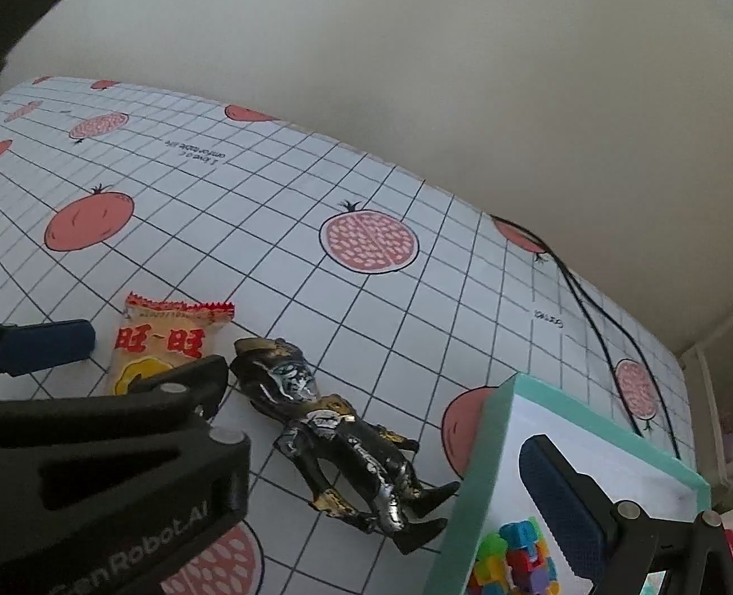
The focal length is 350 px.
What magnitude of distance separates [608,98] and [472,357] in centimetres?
30.7

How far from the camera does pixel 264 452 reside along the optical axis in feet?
0.43

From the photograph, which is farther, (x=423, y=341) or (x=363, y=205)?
(x=363, y=205)

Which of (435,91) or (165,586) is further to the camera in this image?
(435,91)

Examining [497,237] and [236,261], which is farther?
[497,237]

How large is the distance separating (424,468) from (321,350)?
0.249 feet

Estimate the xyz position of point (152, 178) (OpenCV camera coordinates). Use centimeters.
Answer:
(-16.1, -9.4, 21.6)

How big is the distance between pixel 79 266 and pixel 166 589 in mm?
178

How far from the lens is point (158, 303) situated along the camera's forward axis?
14.7 centimetres

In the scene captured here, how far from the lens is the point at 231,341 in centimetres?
15.7

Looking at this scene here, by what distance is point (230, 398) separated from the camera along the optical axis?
140 millimetres

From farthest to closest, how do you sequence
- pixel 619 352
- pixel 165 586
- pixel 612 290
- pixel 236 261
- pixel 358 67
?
pixel 612 290, pixel 358 67, pixel 619 352, pixel 236 261, pixel 165 586

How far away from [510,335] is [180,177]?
26.2cm

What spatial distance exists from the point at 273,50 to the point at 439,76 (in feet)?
0.67

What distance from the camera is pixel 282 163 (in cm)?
26.5

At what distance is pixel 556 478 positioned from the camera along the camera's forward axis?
73mm

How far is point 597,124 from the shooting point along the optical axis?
268 millimetres

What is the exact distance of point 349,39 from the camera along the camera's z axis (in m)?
0.31

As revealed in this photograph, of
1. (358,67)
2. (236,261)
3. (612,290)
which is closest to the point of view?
(236,261)

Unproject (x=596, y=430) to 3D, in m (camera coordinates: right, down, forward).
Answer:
(0.135, 0.074, 0.160)

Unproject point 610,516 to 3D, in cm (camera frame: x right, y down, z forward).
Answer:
(5.8, 5.0, 5.4)

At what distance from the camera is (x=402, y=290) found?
21.1 centimetres

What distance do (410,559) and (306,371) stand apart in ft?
0.30
